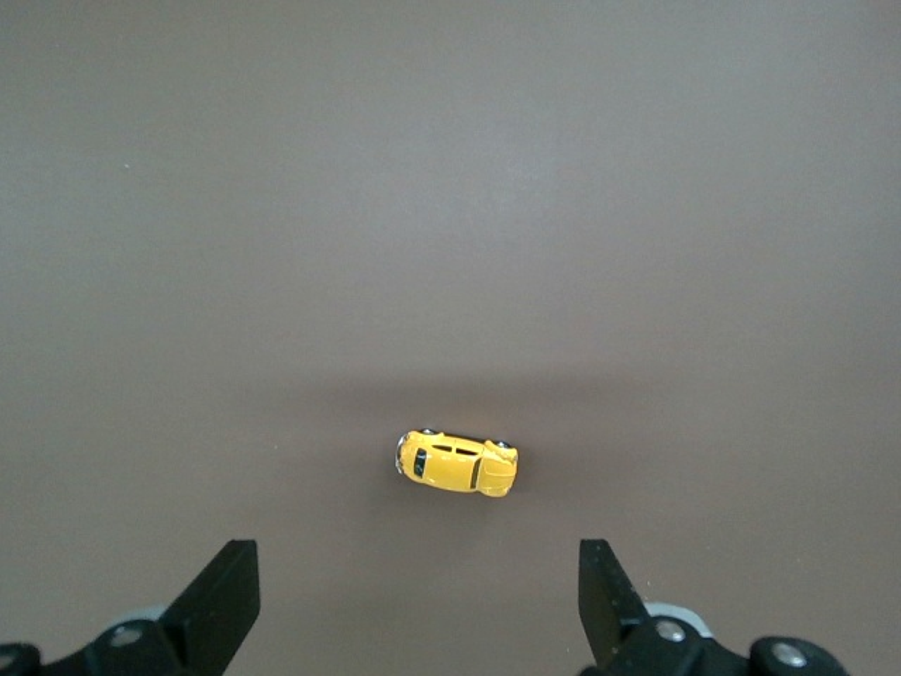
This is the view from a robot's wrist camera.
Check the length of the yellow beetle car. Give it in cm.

10.8 centimetres

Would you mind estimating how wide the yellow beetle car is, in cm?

5.0 centimetres

